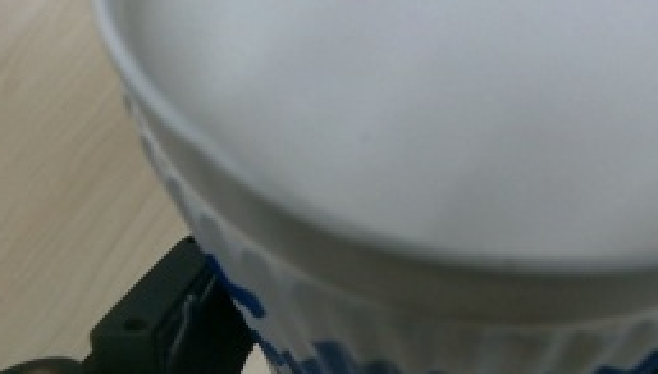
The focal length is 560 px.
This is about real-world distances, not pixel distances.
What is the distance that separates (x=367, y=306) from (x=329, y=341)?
11 mm

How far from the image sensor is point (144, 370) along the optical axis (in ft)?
0.227

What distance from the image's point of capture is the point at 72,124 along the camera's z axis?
355 millimetres

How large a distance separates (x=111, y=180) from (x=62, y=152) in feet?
0.120

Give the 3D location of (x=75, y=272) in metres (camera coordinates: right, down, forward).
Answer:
(-0.139, 0.048, 0.320)

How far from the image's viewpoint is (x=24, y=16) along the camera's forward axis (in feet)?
1.270

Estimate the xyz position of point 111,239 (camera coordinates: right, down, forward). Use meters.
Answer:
(-0.121, 0.030, 0.326)

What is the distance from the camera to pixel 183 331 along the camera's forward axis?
74 millimetres

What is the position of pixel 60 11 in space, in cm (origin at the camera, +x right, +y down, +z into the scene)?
(-17.3, -11.3, 38.6)

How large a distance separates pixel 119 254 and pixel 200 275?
0.260m

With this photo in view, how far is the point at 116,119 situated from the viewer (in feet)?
1.160

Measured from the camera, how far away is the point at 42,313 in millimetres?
314

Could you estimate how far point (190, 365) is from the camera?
0.076 metres

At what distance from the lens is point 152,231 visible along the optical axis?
0.325 meters

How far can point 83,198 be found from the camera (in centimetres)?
33.7

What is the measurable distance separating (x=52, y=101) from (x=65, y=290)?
12.0 cm
